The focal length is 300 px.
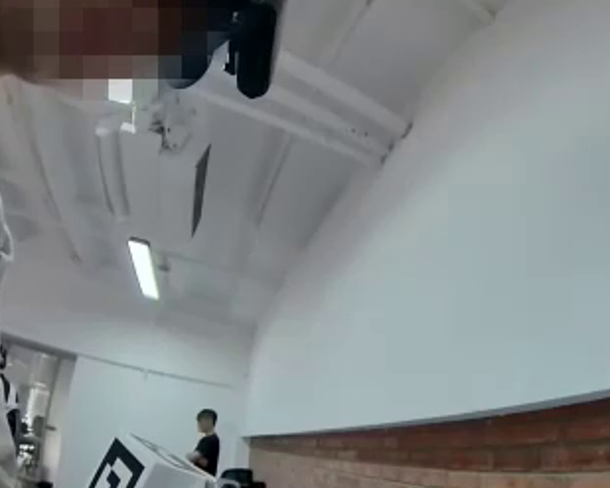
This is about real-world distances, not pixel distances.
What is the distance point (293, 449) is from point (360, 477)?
1053 mm

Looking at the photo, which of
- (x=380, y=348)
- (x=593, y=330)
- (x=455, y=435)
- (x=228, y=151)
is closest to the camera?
(x=593, y=330)

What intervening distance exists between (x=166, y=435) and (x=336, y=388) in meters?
3.705

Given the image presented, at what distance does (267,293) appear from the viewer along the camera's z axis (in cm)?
383.3

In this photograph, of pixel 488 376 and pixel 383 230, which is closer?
pixel 488 376

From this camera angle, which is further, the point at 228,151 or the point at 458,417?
the point at 228,151

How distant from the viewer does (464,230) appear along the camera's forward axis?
2.463 feet

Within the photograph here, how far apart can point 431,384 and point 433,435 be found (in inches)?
9.38

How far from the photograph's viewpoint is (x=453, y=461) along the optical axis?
1.909 feet

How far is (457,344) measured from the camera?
59.9 cm

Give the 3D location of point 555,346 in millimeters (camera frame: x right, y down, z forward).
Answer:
(414, 150, 360)

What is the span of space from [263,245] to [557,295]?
2.823 meters

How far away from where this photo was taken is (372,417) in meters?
0.821

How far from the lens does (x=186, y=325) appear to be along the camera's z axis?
14.884 feet

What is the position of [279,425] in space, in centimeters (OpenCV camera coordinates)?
(-24.8, 120.7, 186.1)

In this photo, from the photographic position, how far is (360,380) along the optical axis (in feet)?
3.229

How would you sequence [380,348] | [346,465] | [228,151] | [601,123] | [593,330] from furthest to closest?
[228,151]
[346,465]
[380,348]
[601,123]
[593,330]

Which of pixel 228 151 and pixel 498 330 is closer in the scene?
pixel 498 330

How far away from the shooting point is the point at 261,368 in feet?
10.470

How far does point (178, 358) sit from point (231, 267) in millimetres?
1808

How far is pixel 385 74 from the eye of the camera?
1.640m

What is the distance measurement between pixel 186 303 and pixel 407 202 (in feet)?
13.414

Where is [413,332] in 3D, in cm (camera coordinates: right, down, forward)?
(30.1, 24.5, 78.5)
